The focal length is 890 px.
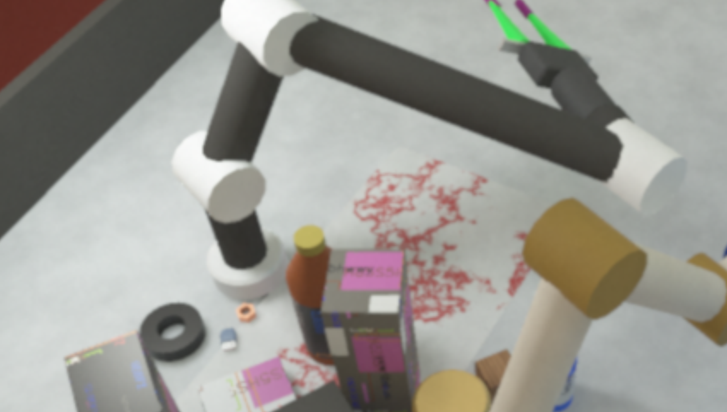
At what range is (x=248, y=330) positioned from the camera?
3.429 feet

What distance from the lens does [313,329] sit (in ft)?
3.12

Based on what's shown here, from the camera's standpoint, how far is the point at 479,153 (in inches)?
47.48

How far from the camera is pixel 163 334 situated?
1056 mm

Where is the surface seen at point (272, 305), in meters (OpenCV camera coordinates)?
(-0.105, 0.117, 1.067)

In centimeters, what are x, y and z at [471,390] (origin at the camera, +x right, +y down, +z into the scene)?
(10.0, 17.4, 82.9)

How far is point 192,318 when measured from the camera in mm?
1043

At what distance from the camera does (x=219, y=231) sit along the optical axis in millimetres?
1018

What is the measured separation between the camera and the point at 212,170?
3.115 ft

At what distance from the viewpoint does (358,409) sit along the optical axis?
35.27 inches

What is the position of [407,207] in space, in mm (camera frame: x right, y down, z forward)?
(57, 3, 1151)

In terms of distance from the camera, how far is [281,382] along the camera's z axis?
0.96 metres
